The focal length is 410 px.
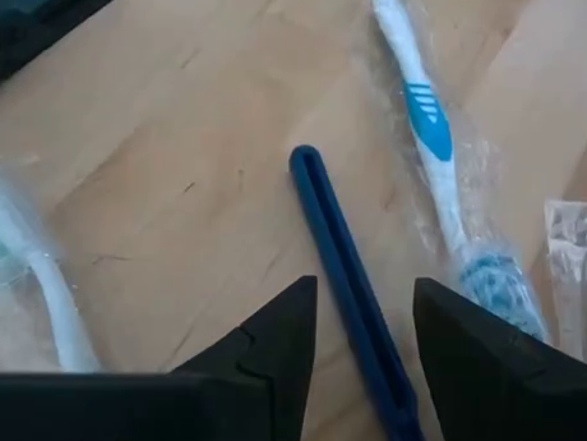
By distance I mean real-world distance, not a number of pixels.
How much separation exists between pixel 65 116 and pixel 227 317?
96 mm

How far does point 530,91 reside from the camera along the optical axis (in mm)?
151

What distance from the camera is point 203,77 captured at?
6.33 inches

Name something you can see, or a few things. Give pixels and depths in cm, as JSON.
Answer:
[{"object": "dark blue toothbrush handle", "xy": [351, 302], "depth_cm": 11.5}, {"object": "wrapped white-and-blue toothbrush", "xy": [433, 155], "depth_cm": 13.6}]

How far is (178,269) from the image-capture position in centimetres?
12.8

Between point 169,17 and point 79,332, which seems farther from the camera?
point 169,17

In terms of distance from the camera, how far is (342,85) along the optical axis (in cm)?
15.6

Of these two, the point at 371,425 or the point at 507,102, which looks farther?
the point at 507,102

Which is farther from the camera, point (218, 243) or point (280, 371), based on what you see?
point (218, 243)

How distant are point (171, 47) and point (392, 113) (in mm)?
90

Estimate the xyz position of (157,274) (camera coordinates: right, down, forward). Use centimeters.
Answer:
(-4.0, 1.6, 12.8)

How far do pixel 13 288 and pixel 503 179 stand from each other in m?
0.154

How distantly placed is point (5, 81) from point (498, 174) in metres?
0.182

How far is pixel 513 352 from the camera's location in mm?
63

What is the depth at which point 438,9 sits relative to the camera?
173 mm

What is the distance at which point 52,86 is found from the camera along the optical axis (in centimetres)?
16.2

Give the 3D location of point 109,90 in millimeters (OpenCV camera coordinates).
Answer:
(-67, -48, 160)

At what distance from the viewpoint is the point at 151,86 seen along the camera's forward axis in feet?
0.524
